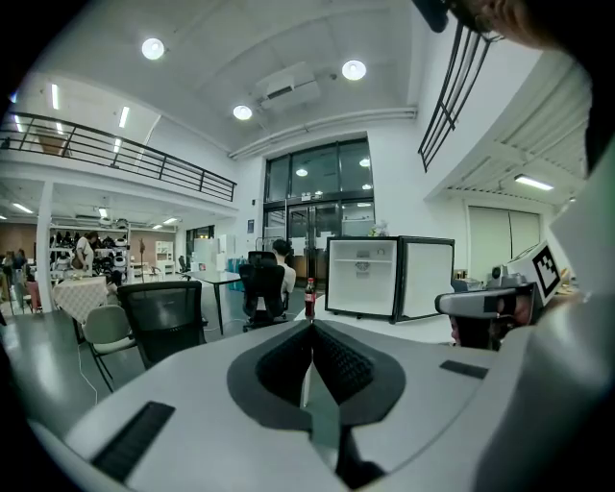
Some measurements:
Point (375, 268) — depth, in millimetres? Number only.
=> 955
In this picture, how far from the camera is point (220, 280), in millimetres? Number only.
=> 1903
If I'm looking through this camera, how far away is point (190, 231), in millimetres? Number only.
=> 5023
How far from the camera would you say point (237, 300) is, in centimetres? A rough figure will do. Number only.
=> 309
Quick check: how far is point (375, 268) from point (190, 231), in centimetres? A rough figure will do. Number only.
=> 682
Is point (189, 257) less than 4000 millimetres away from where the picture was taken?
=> No
